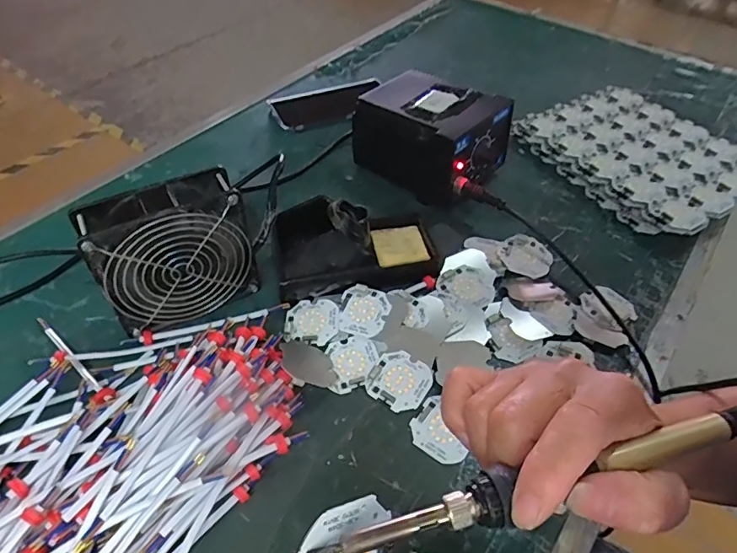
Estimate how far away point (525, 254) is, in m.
0.491
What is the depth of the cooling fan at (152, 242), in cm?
41.5
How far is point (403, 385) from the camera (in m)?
0.403
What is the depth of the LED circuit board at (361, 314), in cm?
44.1
